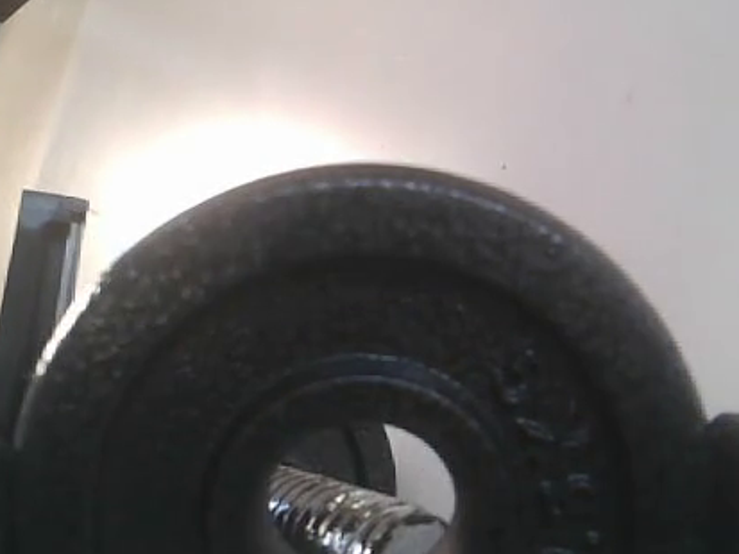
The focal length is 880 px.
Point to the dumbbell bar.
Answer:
[342,526]

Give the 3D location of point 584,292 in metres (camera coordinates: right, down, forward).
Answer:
(0.024, 0.002, 0.101)

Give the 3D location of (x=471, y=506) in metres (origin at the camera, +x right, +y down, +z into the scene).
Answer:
(0.012, 0.027, 0.103)

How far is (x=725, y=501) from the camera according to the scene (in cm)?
11.4

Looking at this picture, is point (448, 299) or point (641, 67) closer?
point (448, 299)

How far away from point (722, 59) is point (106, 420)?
164 millimetres

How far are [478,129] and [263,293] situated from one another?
0.182 m

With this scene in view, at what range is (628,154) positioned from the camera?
21.7 cm

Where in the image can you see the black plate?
(356, 488)

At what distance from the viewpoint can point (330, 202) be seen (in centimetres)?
9.9

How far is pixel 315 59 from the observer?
15.04 inches

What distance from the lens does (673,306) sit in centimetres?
19.5

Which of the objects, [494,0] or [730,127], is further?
[494,0]

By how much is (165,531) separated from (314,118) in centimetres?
28.0

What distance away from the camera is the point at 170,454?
0.101 meters

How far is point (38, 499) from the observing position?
0.328 feet

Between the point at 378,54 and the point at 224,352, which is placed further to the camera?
the point at 378,54

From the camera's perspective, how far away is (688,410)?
0.338ft

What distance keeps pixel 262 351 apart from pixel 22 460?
30 millimetres
